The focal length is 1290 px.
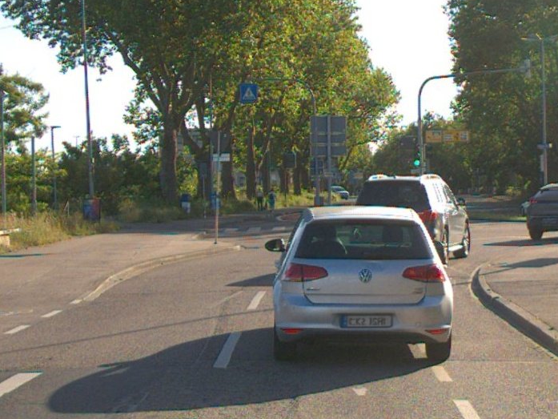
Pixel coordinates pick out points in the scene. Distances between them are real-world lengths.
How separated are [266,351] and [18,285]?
1086 centimetres

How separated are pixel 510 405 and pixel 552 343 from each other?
14.6 ft

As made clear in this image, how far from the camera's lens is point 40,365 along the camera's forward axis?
495 inches

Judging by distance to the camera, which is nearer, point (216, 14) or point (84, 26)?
point (216, 14)

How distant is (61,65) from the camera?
7493 cm

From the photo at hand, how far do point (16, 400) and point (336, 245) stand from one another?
3207mm

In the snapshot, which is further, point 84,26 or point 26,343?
point 84,26

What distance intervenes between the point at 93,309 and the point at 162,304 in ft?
3.38

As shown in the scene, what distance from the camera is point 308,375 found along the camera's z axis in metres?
11.6

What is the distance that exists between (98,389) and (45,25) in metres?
65.4

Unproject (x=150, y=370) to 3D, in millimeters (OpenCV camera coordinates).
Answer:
(-1189, 1421, 12060)

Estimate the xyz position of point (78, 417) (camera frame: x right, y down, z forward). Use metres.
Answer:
(-1.43, 1.42, 9.35)

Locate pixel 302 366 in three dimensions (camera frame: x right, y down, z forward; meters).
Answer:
(0.22, 1.40, 12.16)

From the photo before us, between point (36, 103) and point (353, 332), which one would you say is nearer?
point (353, 332)

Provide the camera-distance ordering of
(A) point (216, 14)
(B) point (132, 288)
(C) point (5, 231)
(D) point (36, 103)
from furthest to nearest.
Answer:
(A) point (216, 14) > (D) point (36, 103) > (C) point (5, 231) > (B) point (132, 288)

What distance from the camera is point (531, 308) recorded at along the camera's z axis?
16.9 meters

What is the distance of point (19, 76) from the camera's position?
4679 cm

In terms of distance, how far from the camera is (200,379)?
11231 millimetres

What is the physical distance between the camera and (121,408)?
31.8 feet

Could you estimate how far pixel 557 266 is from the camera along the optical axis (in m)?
23.8

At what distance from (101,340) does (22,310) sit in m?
5.61

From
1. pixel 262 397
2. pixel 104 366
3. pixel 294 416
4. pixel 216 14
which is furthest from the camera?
pixel 216 14

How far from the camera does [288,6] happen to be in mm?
67856
